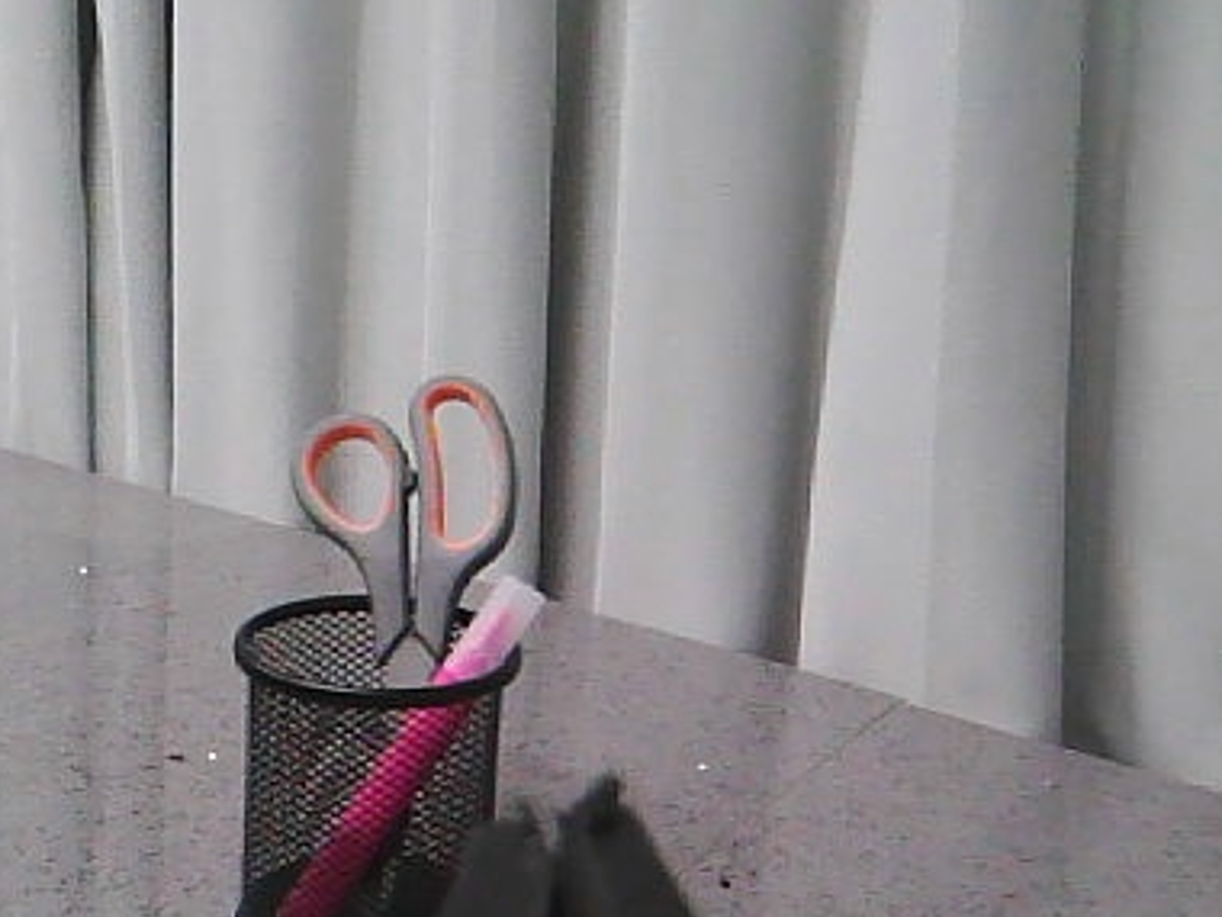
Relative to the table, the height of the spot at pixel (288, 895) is 25 millimetres.
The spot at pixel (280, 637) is 90 millimetres above the table.
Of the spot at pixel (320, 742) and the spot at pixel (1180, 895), the spot at pixel (320, 742) is higher.
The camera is 272 millimetres above the table.
